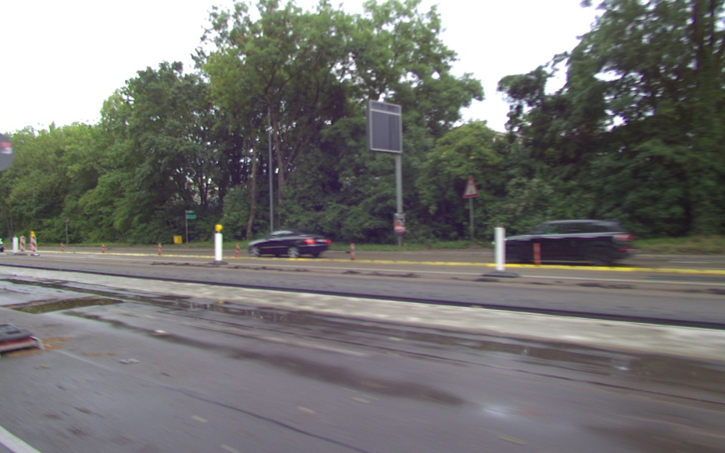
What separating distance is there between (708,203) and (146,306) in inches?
803

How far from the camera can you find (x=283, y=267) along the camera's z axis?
17.5 meters

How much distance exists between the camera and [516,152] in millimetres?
26959

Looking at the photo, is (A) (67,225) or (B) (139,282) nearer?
(B) (139,282)

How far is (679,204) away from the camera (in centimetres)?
2098

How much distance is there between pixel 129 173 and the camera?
155ft

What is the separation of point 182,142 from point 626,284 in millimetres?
33181

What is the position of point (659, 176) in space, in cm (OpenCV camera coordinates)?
(1274, -209, 2316)

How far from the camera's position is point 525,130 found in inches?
986

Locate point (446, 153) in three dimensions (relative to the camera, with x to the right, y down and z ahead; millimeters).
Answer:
(4253, -3667, 26448)

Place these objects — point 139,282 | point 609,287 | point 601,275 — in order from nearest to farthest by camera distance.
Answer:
point 609,287
point 601,275
point 139,282

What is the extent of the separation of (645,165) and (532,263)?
1226 cm

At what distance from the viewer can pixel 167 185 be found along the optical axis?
40539 millimetres

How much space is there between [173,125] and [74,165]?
26601mm

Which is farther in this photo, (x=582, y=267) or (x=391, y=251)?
(x=391, y=251)

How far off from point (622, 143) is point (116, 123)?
47506mm

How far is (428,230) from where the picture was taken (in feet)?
90.8

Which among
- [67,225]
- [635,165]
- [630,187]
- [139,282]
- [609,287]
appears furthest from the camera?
[67,225]

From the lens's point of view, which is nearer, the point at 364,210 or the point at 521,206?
the point at 521,206

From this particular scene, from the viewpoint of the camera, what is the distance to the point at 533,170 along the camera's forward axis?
83.6 feet

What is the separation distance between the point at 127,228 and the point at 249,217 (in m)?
23.0

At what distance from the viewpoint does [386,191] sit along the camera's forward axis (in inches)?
1086

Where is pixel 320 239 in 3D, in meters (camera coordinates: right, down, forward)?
(-1.91, 0.58, 22.48)
